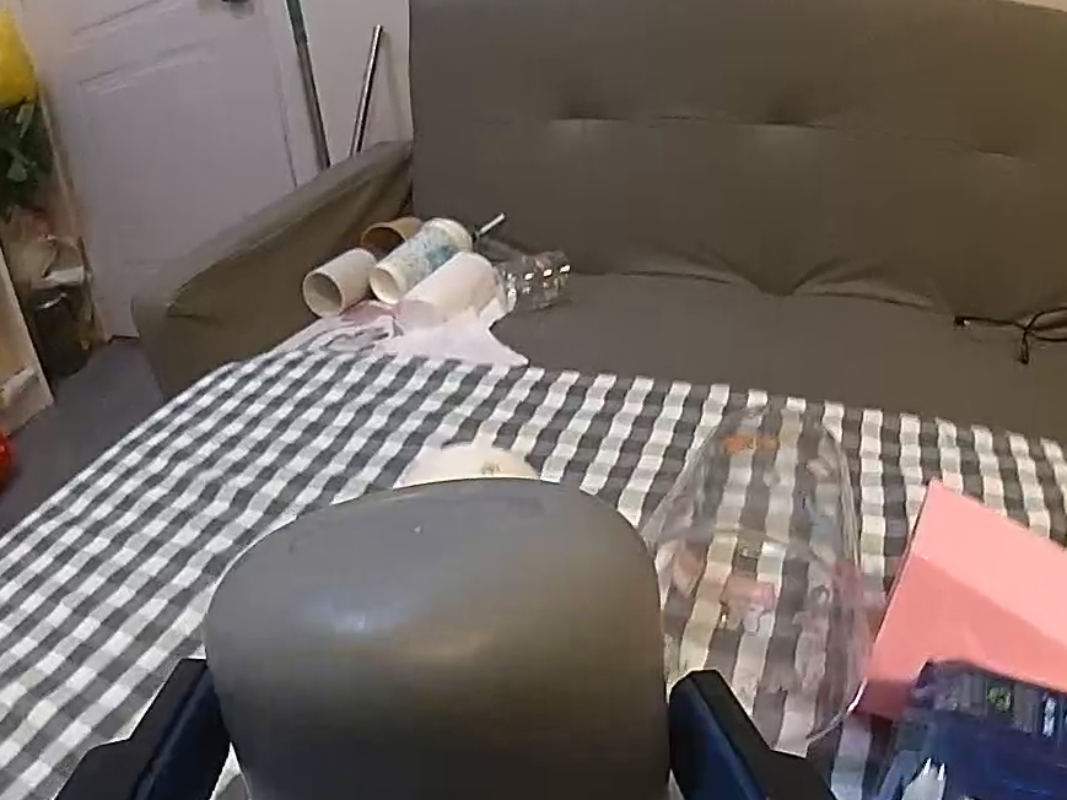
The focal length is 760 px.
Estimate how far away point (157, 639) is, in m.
0.255
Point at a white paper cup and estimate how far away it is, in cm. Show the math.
Position in the image: (339, 280)
Opposite edges: (305, 303), (376, 262)
Apparent span = √((376 − 305)² + (303 − 262)²) = 82 px
Real span ≈ 11.6 cm
Depth = focal length × real span / apparent span = 760 × 11.6 / 82 = 107.5 cm
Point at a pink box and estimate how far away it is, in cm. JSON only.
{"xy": [993, 595], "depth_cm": 14.7}
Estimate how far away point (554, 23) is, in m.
0.951
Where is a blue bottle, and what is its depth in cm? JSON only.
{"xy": [1049, 789], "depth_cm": 9.7}
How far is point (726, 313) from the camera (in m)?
0.884
